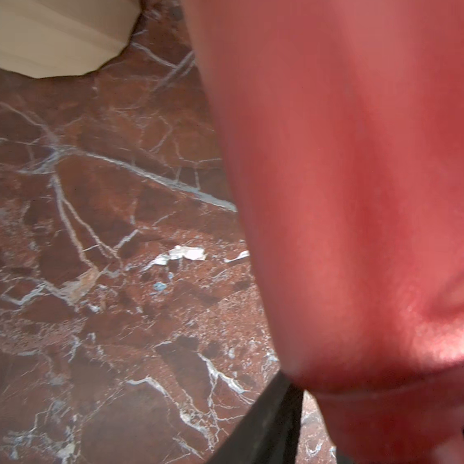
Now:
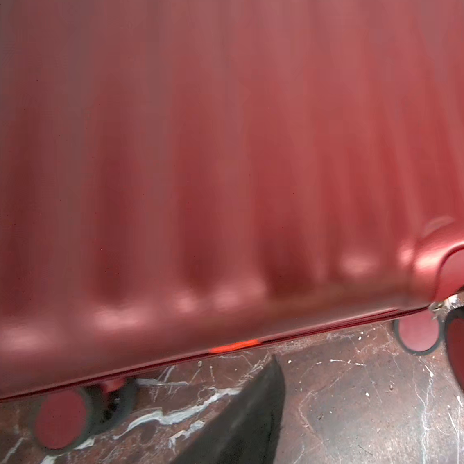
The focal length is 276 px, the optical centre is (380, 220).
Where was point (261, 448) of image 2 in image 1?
on the gripper
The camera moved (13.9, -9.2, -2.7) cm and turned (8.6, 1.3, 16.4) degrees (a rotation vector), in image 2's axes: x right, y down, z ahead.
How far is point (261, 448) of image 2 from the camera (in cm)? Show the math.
Same point in image 1: it moves with the camera, so can't triangulate
Estimated depth ≈ 8.0 cm
